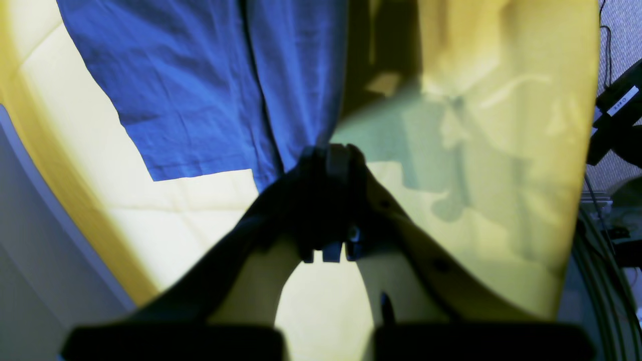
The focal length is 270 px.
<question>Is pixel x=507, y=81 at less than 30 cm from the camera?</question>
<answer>yes</answer>
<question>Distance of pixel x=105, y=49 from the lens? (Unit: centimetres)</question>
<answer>24.1 cm</answer>
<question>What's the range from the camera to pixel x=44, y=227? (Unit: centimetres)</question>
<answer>44.7 cm</answer>
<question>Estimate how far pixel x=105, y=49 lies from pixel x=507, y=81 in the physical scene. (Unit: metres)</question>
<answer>0.322 m</answer>
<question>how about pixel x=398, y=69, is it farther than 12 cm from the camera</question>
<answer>yes</answer>
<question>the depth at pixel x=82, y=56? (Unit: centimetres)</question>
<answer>25.9 cm</answer>
